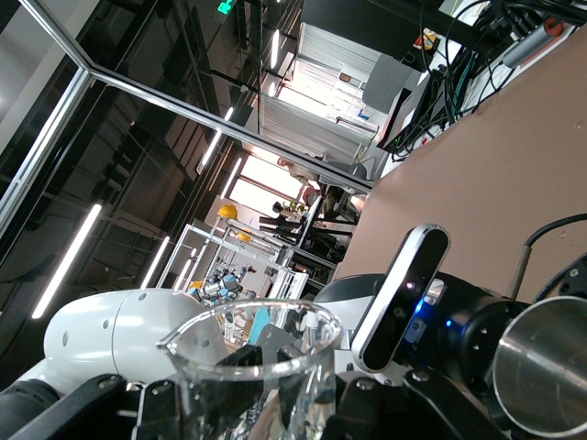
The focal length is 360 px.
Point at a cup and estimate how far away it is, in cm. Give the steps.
Pixel: (251, 394)
Opposite edges: (177, 369), (334, 369)
Span in pixels = 334 − 177 = 157 px
Physical span ≈ 4.6 cm
Depth = focal length × physical span / span in pixels = 360 × 4.6 / 157 = 10.5 cm
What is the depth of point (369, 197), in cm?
133.2
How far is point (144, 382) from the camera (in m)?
0.338
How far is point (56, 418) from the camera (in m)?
0.087
